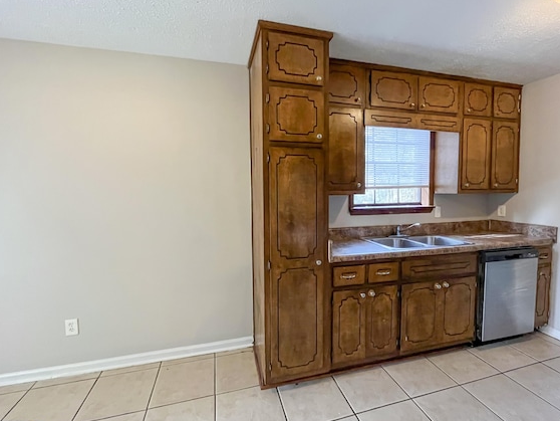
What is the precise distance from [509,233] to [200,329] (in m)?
3.23

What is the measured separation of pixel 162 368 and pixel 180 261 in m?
0.83

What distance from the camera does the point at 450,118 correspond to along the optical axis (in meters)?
2.54

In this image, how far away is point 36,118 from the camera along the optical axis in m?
2.08

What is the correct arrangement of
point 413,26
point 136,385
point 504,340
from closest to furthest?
point 413,26
point 136,385
point 504,340

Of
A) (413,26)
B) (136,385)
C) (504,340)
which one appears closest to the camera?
(413,26)

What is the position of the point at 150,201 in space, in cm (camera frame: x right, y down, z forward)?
(-103, -7, 230)

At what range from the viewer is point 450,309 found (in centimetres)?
229

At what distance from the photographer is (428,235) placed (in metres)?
2.88

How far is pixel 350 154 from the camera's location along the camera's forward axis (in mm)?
2297

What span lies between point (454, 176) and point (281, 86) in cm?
195

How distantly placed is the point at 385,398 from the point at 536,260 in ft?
6.16

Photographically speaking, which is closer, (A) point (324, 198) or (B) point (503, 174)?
(A) point (324, 198)

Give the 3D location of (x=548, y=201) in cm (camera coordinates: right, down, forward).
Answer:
(258, -9, 257)

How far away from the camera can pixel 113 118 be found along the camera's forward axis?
7.18 feet

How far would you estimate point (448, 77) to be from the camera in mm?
2499

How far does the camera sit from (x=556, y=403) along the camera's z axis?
1.76 meters

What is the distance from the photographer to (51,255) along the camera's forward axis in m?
2.17

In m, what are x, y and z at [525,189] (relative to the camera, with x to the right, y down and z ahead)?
(2.53, -0.22, 2.76)

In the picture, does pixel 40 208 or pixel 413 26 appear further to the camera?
pixel 40 208

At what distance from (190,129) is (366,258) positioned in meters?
1.74

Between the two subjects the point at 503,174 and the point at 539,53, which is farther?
the point at 503,174

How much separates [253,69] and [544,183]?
9.57 feet
